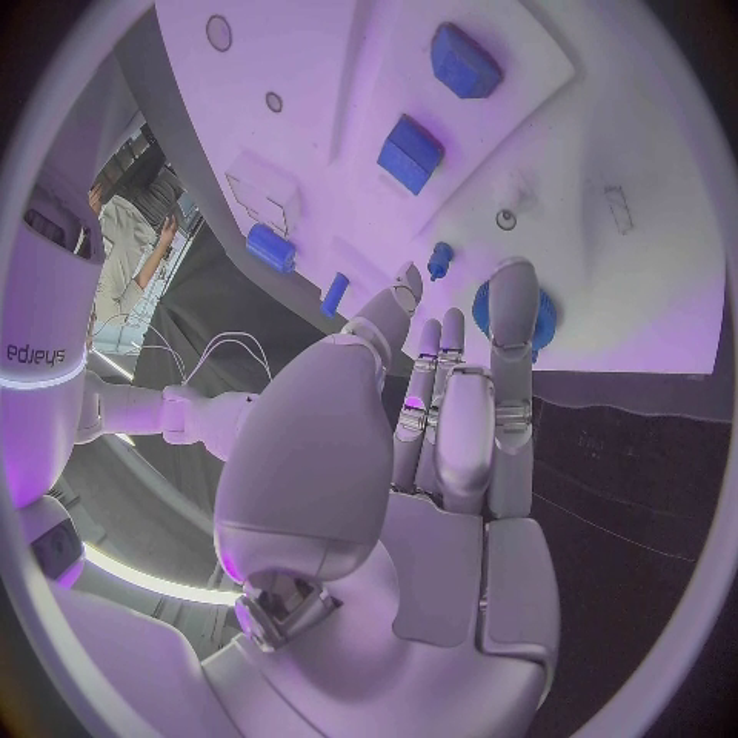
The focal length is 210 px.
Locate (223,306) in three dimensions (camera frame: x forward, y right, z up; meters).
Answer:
(1.077, -0.922, 0.315)

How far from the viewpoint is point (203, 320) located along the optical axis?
3.476 ft

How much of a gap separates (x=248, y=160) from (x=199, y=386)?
137.5 centimetres

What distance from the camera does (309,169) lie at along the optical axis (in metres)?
0.121

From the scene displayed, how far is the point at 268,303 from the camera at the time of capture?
3.610 feet

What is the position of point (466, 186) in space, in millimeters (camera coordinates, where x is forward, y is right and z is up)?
(82, 47, 73)

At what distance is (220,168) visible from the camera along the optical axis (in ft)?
0.520

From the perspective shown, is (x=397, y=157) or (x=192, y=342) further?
(x=192, y=342)

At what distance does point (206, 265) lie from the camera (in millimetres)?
1049

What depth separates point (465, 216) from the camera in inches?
3.84

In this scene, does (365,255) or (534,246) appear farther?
(365,255)

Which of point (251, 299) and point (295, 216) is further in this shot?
point (251, 299)

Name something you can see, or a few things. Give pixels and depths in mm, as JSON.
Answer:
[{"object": "blue gear", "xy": [541, 319], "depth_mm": 105}]

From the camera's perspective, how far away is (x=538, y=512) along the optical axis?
0.459 meters

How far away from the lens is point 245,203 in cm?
16.9

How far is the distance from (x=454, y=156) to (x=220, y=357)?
4.604ft

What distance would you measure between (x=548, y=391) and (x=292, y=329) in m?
1.135

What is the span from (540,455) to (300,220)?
795 millimetres
